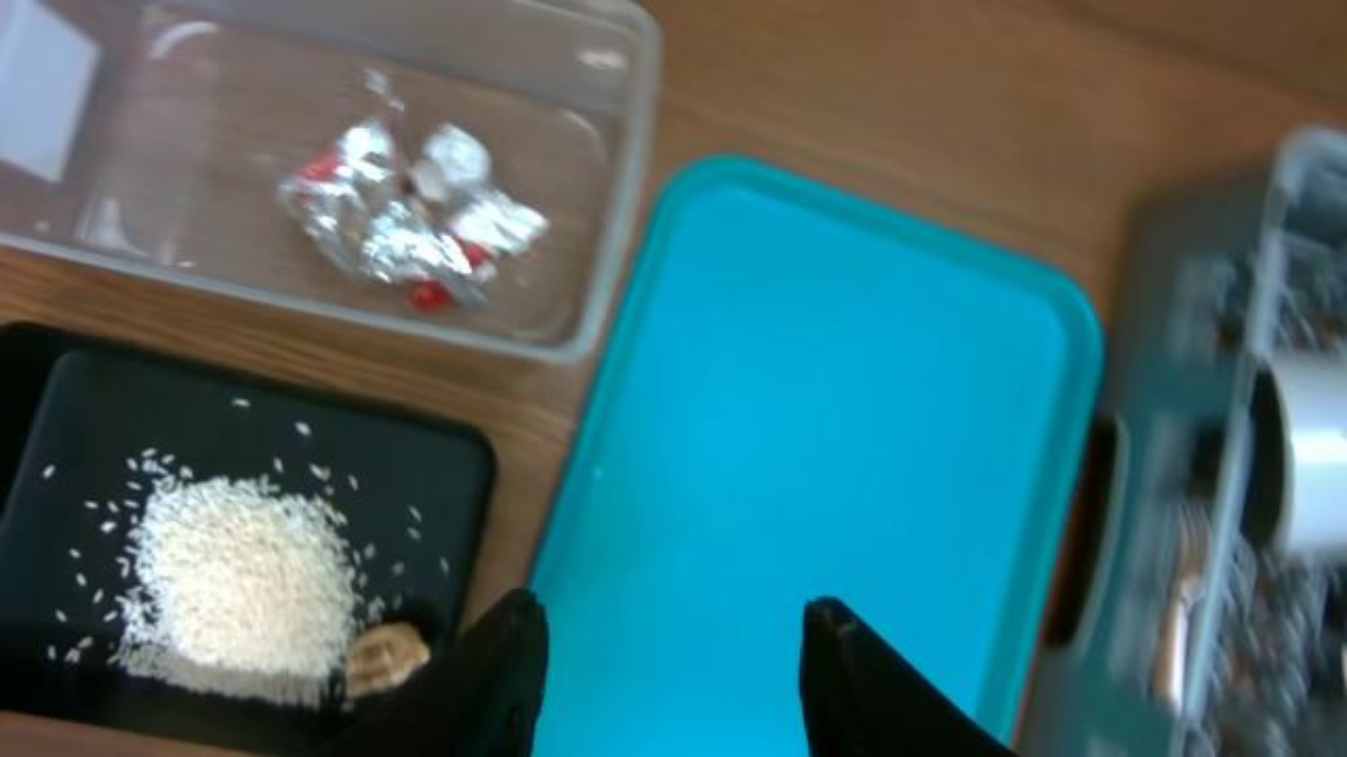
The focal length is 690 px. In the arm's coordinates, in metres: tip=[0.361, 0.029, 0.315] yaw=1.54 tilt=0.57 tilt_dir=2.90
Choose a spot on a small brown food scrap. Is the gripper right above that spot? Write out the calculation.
Small brown food scrap: at (390, 652)
Spot straight below the gripper: (600, 485)
Error right in the image ≈ -0.113 m
Error up in the image ≈ -0.092 m
Image right, in the arm's axes = (cos(yaw), sin(yaw)) = (cos(1.54), sin(1.54)) = (0.031, 1.000)
Image up, in the arm's axes = (-sin(yaw), cos(yaw)) = (-1.000, 0.031)
Move = error right * image right + error up * image up = -0.113 * (0.031, 1.000) + (-0.092) * (-1.000, 0.031) = (0.088, -0.116) m
New position = tip + move = (0.361, 0.029) + (0.088, -0.116) = (0.449, -0.087) m
Distance to move = sqrt(0.088^2 + (-0.116)^2) = 0.146 m
Lined up (within 0.02 m)? 0.146 >= 0.02, so no
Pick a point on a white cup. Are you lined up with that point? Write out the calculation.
White cup: at (1297, 480)
Spot straight below the gripper: (600, 485)
Error right in the image ≈ 0.335 m
Error up in the image ≈ 0.011 m
Image right, in the arm's axes = (cos(yaw), sin(yaw)) = (cos(1.54), sin(1.54)) = (0.031, 1.000)
Image up, in the arm's axes = (-sin(yaw), cos(yaw)) = (-1.000, 0.031)
Move = error right * image right + error up * image up = 0.335 * (0.031, 1.000) + 0.011 * (-1.000, 0.031) = (-0.001, 0.335) m
New position = tip + move = (0.361, 0.029) + (-0.001, 0.335) = (0.360, 0.364) m
Distance to move = sqrt((-0.001)^2 + 0.335^2) = 0.335 m
Lined up (within 0.02 m)? 0.335 >= 0.02, so no
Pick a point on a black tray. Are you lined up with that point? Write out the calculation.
Black tray: at (106, 400)
Spot straight below the gripper: (600, 485)
Error right in the image ≈ -0.280 m
Error up in the image ≈ 0.045 m
Image right, in the arm's axes = (cos(yaw), sin(yaw)) = (cos(1.54), sin(1.54)) = (0.031, 1.000)
Image up, in the arm's axes = (-sin(yaw), cos(yaw)) = (-1.000, 0.031)
Move = error right * image right + error up * image up = -0.280 * (0.031, 1.000) + 0.045 * (-1.000, 0.031) = (-0.054, -0.279) m
New position = tip + move = (0.361, 0.029) + (-0.054, -0.279) = (0.307, -0.250) m
Distance to move = sqrt((-0.054)^2 + (-0.279)^2) = 0.284 m
Lined up (within 0.02 m)? 0.284 >= 0.02, so no
